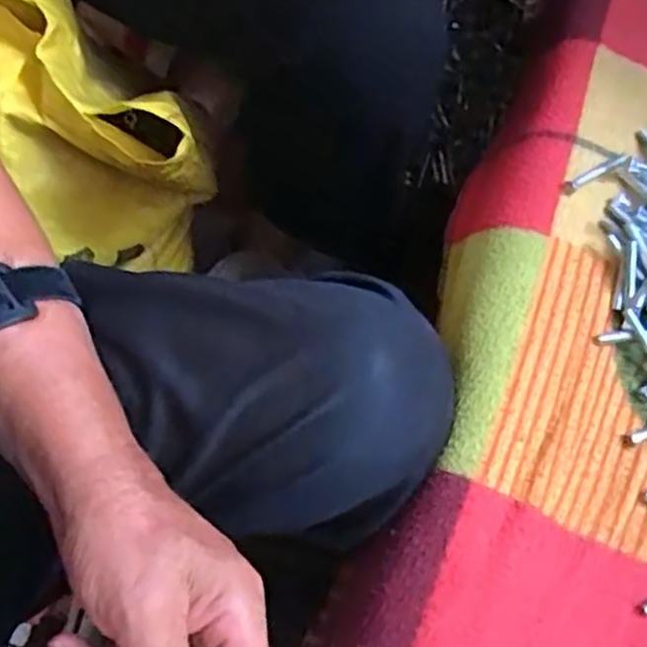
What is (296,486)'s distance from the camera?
397 millimetres

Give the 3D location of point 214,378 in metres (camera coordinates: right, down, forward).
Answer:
(-0.056, 0.029, 0.387)

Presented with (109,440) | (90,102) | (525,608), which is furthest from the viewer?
(90,102)

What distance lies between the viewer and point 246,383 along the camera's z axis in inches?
15.02

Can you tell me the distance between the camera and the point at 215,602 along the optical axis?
32.9cm

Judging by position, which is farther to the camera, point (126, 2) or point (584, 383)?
point (126, 2)

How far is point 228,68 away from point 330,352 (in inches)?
17.62

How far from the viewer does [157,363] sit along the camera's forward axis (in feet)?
1.30

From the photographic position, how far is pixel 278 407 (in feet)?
1.24

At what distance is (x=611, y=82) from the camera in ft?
1.78

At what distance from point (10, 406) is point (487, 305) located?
0.28 m

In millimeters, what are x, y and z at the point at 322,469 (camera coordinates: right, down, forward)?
(0, 75, 384)

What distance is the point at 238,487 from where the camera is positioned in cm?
39.3

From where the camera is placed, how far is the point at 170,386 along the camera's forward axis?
0.39 m

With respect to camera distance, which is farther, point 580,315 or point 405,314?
point 580,315

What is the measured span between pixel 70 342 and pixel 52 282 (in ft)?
0.12

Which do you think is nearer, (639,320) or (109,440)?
(109,440)

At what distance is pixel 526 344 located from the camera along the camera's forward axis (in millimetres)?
459

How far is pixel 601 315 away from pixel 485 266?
0.267ft

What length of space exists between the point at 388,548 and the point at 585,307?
20.0 centimetres

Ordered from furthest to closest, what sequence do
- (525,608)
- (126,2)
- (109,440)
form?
(126,2), (525,608), (109,440)

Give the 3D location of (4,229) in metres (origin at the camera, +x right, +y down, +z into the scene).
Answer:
(-0.163, -0.048, 0.392)

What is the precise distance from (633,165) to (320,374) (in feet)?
0.95
